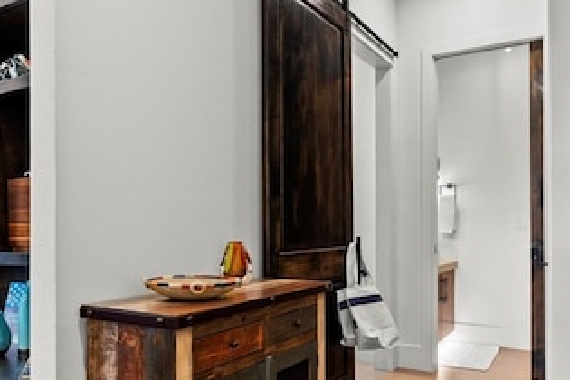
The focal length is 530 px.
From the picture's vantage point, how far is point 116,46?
1.78 meters

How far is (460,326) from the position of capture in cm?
511

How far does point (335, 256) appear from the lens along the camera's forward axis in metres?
3.10

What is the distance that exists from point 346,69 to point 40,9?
1985mm

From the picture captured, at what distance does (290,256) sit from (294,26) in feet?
3.83

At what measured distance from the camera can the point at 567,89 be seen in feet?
8.71

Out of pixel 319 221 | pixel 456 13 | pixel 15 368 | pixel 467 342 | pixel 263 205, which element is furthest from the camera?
pixel 467 342

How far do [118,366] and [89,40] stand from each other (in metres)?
0.99

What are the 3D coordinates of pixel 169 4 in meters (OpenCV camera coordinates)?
(-0.42, -0.68, 2.01)

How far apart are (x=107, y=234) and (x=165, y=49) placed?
28.5 inches

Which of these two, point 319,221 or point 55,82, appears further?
point 319,221

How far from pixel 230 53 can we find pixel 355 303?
1.50 meters

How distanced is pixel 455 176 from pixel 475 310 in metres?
1.34

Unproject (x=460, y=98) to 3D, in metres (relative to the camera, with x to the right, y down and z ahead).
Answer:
(1.75, -0.90, 5.26)

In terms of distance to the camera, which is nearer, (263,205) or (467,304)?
(263,205)

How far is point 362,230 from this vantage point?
4.44 meters

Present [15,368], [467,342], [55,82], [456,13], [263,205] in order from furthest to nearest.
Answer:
[467,342]
[456,13]
[263,205]
[15,368]
[55,82]

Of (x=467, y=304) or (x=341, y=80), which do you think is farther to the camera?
(x=467, y=304)

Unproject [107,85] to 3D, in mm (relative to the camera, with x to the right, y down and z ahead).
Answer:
(-564, -328, 1734)

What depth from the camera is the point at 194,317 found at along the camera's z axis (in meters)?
1.42

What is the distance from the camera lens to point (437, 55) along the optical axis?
13.2ft

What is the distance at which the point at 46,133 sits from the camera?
62.1 inches

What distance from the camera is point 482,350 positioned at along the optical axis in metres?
4.57
